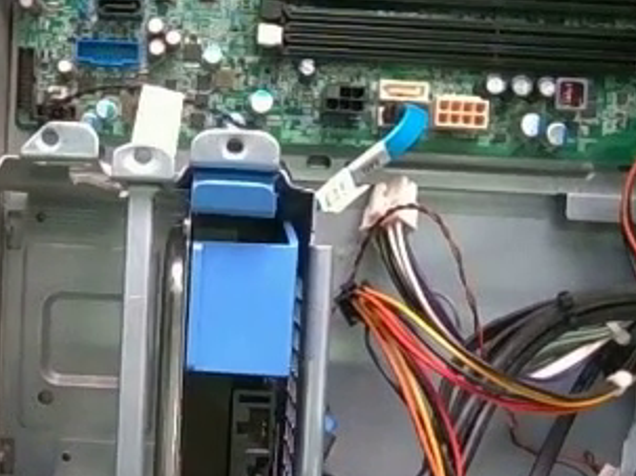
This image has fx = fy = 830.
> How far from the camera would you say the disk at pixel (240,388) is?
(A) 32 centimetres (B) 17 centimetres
B
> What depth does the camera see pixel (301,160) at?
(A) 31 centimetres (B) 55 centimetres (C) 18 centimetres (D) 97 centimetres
A
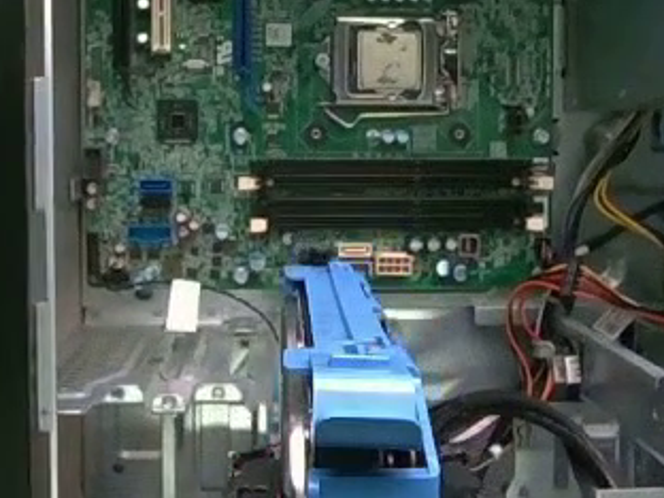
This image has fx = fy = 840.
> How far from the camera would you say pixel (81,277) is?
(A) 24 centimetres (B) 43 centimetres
B
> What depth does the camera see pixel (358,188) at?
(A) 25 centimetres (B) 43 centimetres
B
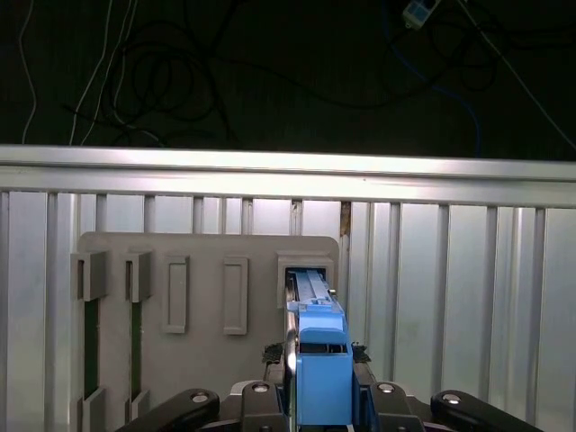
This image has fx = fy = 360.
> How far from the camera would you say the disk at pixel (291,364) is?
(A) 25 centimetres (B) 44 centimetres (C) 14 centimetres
C
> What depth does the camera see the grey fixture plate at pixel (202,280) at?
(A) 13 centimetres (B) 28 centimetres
B
